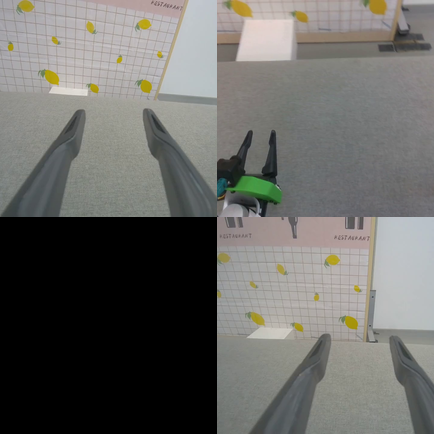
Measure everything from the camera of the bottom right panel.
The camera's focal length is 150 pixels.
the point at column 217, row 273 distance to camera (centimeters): 95
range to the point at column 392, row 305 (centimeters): 97
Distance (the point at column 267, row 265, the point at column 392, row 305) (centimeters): 80
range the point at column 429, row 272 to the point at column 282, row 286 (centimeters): 90
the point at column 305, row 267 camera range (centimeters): 83
